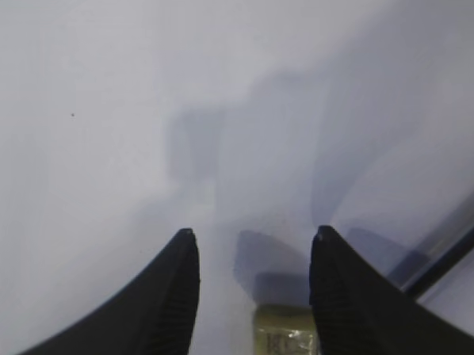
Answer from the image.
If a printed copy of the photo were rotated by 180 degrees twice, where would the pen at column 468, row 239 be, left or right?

right

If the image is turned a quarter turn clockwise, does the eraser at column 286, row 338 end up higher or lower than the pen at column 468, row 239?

higher

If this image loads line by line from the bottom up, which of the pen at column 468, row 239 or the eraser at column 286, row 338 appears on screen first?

the eraser

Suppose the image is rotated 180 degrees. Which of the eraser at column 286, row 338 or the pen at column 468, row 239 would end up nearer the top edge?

the eraser

